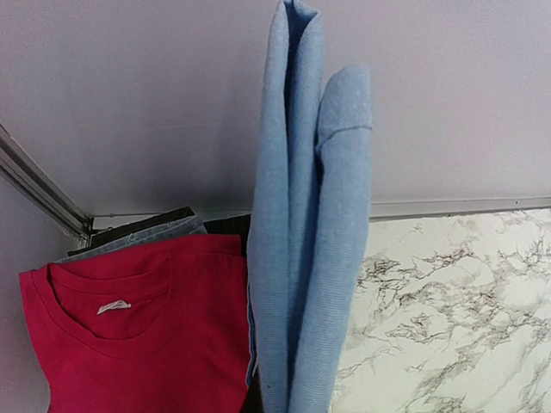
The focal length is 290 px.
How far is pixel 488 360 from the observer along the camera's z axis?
0.32 metres

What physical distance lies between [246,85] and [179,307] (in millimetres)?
212

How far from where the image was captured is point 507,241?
404mm

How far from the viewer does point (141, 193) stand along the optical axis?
0.35 m

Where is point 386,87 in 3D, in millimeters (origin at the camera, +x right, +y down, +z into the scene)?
(91, -108, 224)

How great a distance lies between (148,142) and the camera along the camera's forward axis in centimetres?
26.5

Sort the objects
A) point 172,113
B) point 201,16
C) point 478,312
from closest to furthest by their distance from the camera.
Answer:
1. point 201,16
2. point 172,113
3. point 478,312

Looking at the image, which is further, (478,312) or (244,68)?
(478,312)

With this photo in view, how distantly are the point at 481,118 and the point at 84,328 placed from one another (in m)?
0.48

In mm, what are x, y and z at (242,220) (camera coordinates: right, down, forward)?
(-51, 11, 380)

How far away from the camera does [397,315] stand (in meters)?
0.35

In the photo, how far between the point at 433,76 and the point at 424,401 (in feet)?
1.25

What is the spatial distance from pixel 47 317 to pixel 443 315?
49.2 cm

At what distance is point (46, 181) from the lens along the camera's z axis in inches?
11.42

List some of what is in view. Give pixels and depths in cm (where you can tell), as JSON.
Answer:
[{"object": "dark garment", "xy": [225, 225], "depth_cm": 37.4}, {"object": "pink-red T-shirt", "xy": [146, 344], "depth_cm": 25.0}, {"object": "light blue shirt", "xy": [301, 258]}, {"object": "small white label", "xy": [114, 306], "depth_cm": 24.9}]

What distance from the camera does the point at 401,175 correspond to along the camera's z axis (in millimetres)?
356

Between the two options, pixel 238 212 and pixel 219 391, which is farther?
pixel 238 212

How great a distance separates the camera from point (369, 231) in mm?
400
